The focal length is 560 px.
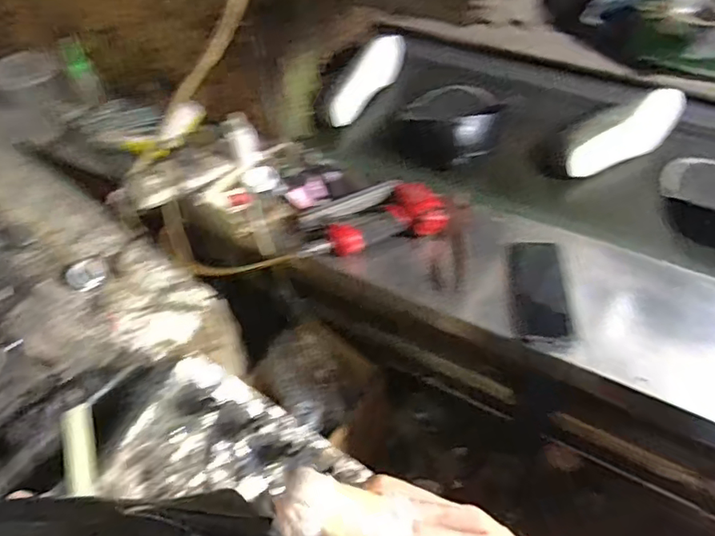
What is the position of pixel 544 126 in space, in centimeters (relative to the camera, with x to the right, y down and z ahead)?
(36.5, -27.6, 108.4)

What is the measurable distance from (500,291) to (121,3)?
0.820 m

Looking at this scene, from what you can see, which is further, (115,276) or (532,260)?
(115,276)

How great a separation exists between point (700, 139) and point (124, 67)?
3.735 ft

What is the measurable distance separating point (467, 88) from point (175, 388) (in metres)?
0.807

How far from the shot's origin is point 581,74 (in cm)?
114.5

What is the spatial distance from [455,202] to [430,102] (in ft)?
0.933

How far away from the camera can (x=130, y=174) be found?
3.259ft

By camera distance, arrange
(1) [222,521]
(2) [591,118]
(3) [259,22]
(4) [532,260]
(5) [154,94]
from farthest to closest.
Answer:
(5) [154,94] > (2) [591,118] > (3) [259,22] > (4) [532,260] > (1) [222,521]

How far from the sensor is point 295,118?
1033 millimetres

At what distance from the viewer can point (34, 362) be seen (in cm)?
84.7

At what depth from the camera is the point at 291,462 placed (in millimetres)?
791

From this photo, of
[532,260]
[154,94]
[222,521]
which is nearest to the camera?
[222,521]

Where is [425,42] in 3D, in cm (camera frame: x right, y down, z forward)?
(15.2, -50.3, 124.0)

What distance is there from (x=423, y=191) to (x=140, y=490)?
23.46 inches

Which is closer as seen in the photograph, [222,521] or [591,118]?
[222,521]

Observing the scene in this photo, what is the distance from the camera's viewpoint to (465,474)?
1555 millimetres

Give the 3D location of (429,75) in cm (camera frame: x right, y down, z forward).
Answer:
(15.3, -40.8, 117.6)

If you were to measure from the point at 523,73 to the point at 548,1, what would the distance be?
0.170 m

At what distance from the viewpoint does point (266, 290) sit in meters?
1.529

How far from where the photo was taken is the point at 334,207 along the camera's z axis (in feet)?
3.039

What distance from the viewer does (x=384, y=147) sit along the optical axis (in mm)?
1116

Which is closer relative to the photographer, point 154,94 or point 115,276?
point 115,276
